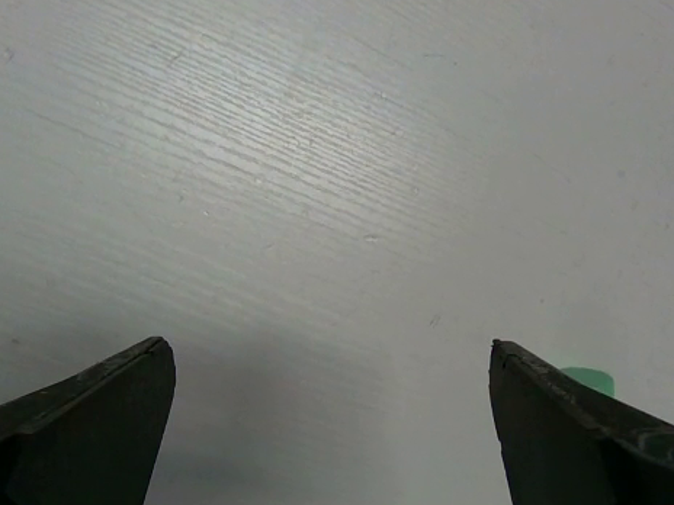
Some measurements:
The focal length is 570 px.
Q1. How far away from the viewer does point 121,125 sit? Tell me briefly.
A1. The camera sees point 121,125 at a depth of 8.6 inches.

Q2. What distance is point 175,453 from the camera at? Tell me briefly.
A2. From where the picture was taken, point 175,453 is about 9.1 inches away.

Q3. For the log: distance between point 159,135 and point 661,388? Tell me briefly.
A3. The Euclidean distance from point 159,135 to point 661,388 measures 11.1 inches.

Q4. Distance of point 514,398 from the lens? Tell me briefly.
A4. Point 514,398 has a depth from the camera of 4.8 inches.

